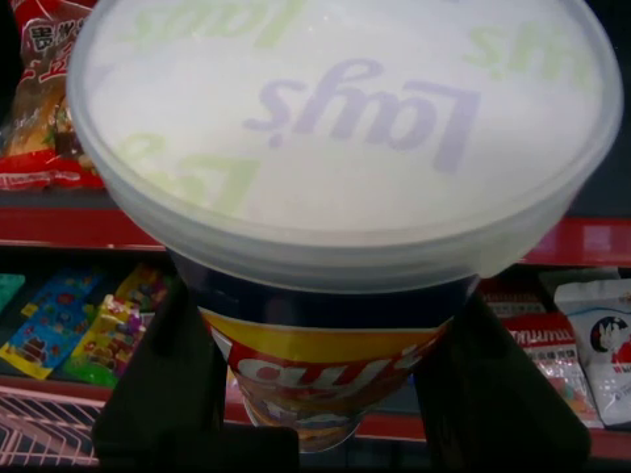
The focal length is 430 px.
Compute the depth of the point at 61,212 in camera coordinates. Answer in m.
Around 0.397 m.
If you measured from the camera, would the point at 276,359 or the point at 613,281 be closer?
The point at 276,359.
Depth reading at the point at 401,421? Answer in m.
Around 0.655 m.
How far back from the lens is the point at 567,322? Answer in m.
Around 0.714 m.
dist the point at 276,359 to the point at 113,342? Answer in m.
Around 0.789 m.
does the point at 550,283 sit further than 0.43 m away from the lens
Yes.
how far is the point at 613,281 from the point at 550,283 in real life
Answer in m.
Around 0.091 m.
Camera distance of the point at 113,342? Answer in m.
Around 0.747 m.
